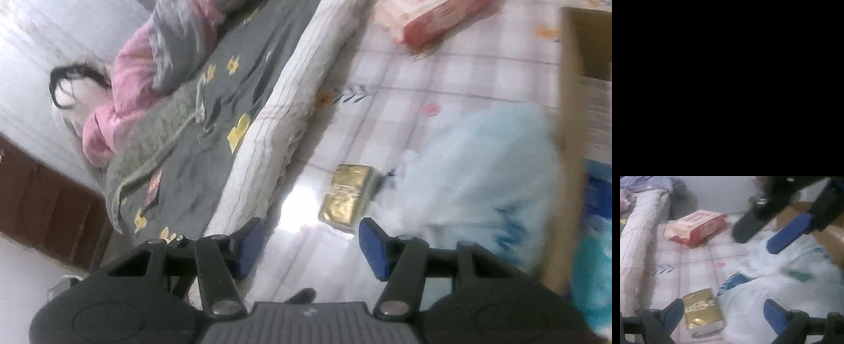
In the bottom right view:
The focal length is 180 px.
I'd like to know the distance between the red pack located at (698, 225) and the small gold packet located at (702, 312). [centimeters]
About 29.7 centimeters
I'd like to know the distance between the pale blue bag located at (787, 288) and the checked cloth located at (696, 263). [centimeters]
About 27.7 centimeters
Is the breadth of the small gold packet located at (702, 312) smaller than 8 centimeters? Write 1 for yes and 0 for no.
1
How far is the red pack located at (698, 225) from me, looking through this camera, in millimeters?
About 493 millimeters
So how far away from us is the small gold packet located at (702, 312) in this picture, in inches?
About 10.2 inches
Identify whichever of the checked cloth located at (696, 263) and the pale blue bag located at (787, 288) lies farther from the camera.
The checked cloth
